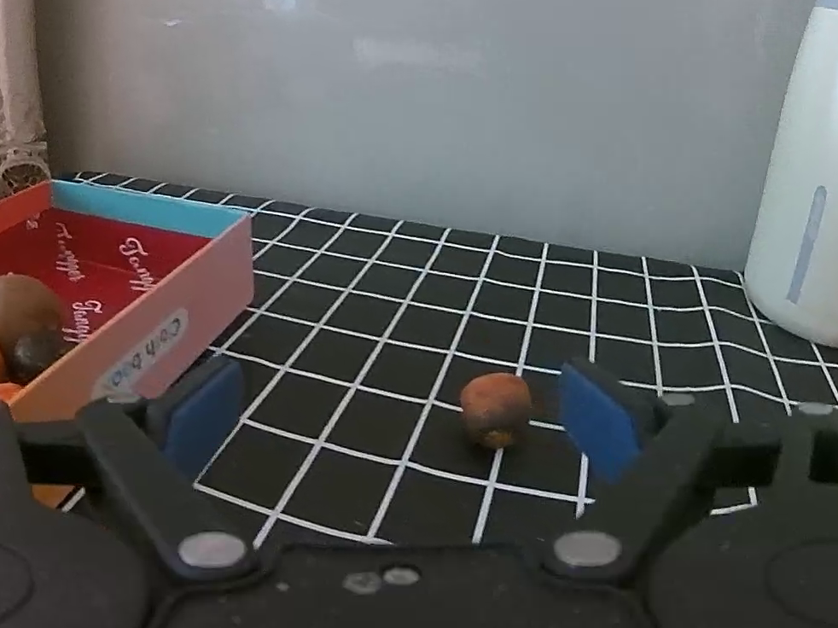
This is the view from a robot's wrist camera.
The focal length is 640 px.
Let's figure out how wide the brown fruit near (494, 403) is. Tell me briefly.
Just about 30 mm.
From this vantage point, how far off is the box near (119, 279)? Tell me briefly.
378 mm from the camera.
